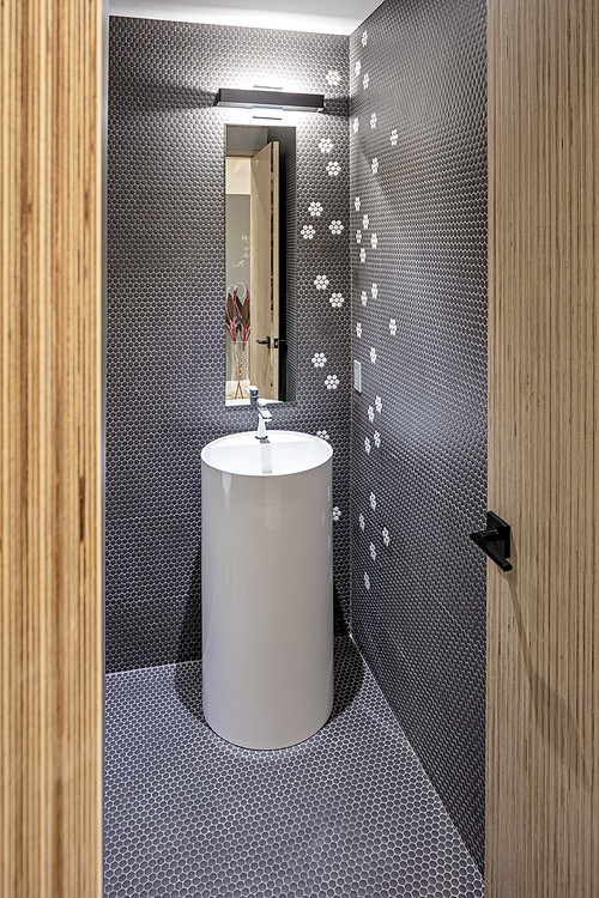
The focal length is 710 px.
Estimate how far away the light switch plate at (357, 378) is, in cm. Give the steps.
Opposite edges: (357, 360), (357, 392)
Real span ≈ 12.2 cm
Apparent span = 392 - 360 = 32 px
Depth = focal length * real span / apparent span = 710 * 12.2 / 32 = 270.7 cm
